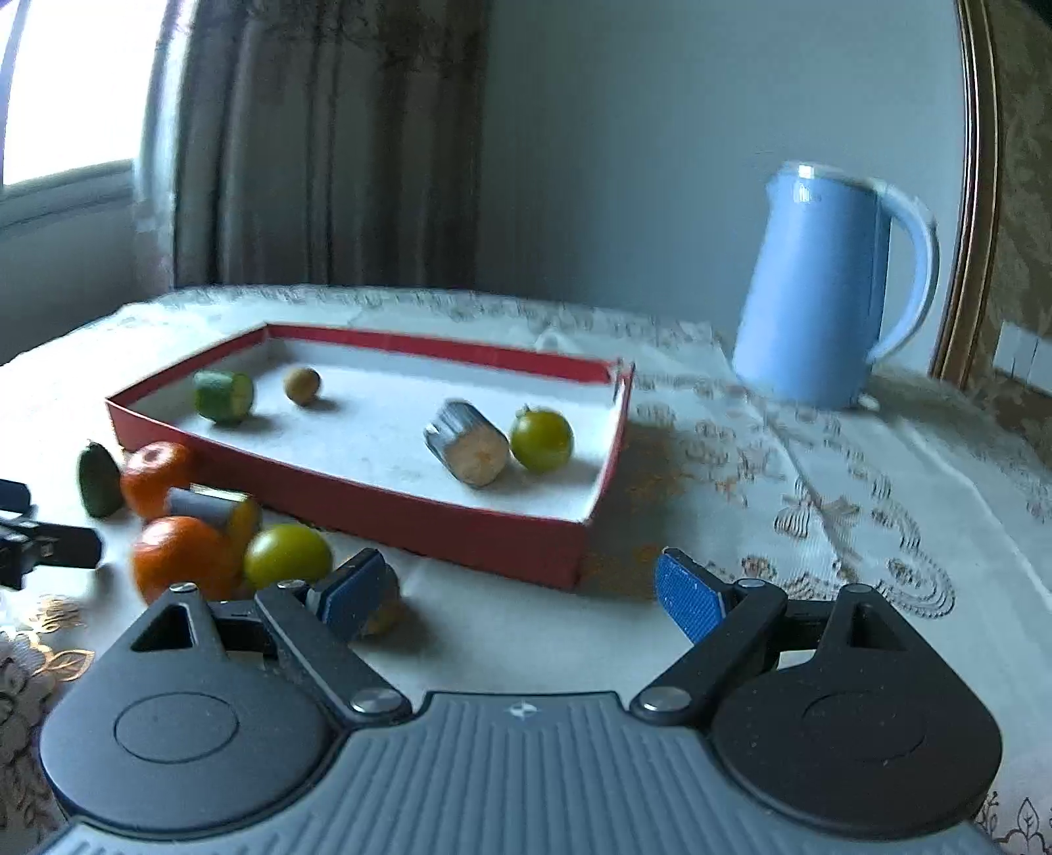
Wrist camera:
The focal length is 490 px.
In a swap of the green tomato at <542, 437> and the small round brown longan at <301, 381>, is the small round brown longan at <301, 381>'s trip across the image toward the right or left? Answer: Right.
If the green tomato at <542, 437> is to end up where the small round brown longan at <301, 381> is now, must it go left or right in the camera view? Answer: Left.
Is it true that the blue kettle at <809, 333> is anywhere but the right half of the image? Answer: No.
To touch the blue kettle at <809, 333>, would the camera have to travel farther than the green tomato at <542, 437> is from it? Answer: Yes.
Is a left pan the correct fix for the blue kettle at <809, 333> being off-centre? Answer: No.
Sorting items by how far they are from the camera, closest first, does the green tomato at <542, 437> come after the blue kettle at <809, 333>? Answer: No.
